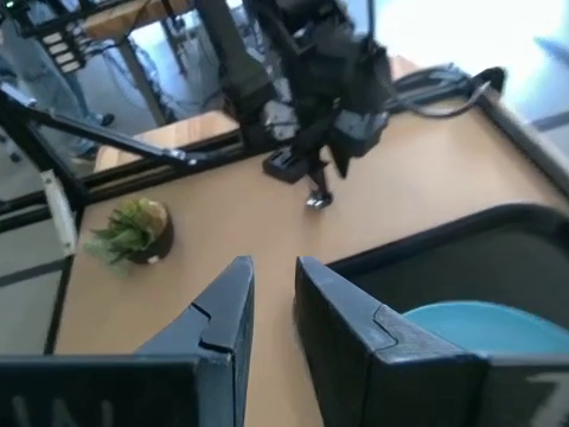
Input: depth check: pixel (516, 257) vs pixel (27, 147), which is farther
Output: Pixel (27, 147), I'd say.
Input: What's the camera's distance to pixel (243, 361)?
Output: Looks like 77 millimetres.
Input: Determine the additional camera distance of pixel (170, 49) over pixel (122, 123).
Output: Close to 392 millimetres.
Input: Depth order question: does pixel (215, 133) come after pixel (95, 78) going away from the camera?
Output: No.
